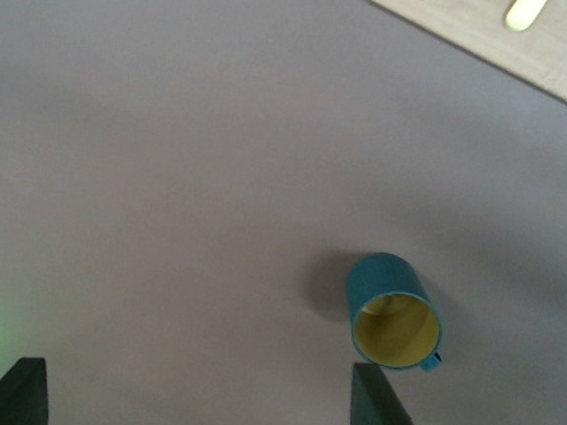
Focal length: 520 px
- What is the Euclidean distance between the surface at column 270, row 317 and the surface at column 326, row 82? (in cm) Tell me briefly.
- About 26.9 cm, straight-line.
- What is the distance between the camera and the surface at column 55, row 424? (in cm) Tell me briefly.
- Approximately 66.1 cm.
- Distance of the surface at column 36, row 417 relative to the surface at column 147, row 138? (in cm) Tell me briefly.
- Estimated: 42.4 cm.
